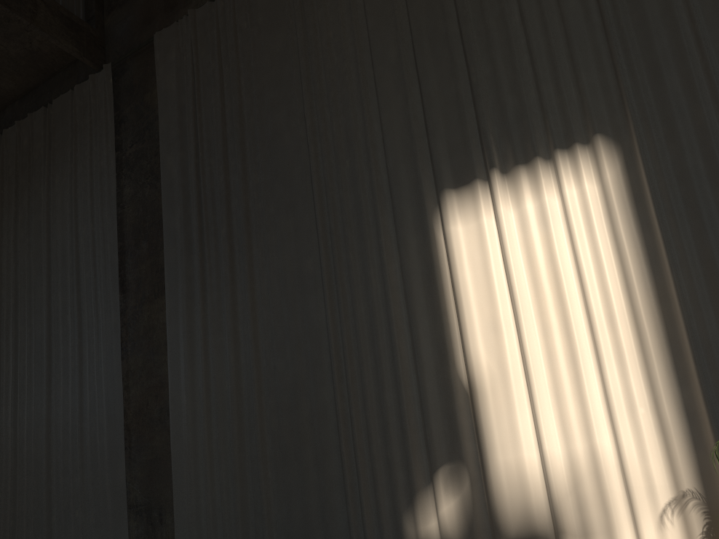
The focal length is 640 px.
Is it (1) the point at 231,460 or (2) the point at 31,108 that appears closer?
(1) the point at 231,460

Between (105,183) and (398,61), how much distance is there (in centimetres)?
509

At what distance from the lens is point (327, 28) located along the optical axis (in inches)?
337

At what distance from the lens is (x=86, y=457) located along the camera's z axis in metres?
8.87

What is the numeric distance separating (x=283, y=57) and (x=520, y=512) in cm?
641

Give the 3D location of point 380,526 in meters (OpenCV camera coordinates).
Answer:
(0.22, 2.66, 6.36)

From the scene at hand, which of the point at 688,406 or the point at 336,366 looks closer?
the point at 688,406

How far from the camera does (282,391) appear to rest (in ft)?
24.4

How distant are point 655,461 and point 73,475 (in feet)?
25.0

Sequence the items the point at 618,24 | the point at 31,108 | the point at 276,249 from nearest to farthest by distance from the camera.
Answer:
1. the point at 618,24
2. the point at 276,249
3. the point at 31,108

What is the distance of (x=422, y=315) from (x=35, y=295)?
6.89m

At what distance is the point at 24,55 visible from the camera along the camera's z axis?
11.4 metres

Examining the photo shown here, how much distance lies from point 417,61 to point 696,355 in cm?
442

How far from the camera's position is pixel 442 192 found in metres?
7.02

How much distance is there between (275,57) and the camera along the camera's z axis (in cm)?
892

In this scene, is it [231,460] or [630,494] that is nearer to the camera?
[630,494]

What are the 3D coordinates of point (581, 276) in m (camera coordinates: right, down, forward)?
(2.08, 0.07, 6.07)

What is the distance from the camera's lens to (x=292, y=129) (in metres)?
8.41

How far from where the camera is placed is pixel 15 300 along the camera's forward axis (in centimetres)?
1062

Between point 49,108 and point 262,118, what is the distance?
16.2 feet

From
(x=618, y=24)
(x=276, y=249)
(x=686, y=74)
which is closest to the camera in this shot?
(x=686, y=74)

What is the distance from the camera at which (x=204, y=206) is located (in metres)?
8.85

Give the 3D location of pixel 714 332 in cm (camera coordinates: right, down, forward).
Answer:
(300, 54, 540)
